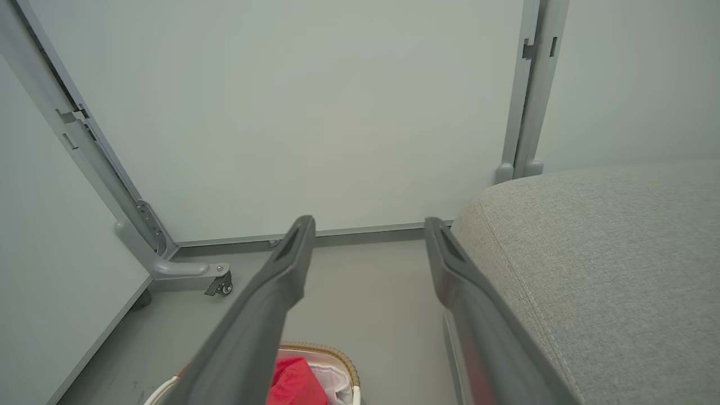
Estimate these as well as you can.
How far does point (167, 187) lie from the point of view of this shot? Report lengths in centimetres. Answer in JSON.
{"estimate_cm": 72.8}
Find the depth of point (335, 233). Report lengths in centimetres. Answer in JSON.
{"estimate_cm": 79.7}
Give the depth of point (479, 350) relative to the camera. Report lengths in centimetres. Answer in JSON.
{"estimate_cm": 6.3}
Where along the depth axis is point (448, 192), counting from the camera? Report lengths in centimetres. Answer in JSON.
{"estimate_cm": 71.1}
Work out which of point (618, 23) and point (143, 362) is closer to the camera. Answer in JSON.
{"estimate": "point (618, 23)"}
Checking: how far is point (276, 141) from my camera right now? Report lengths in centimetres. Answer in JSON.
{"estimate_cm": 65.2}
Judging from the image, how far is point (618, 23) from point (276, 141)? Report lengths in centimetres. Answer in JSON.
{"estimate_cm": 73.5}
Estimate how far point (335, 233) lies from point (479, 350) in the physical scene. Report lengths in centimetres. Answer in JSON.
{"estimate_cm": 74.3}
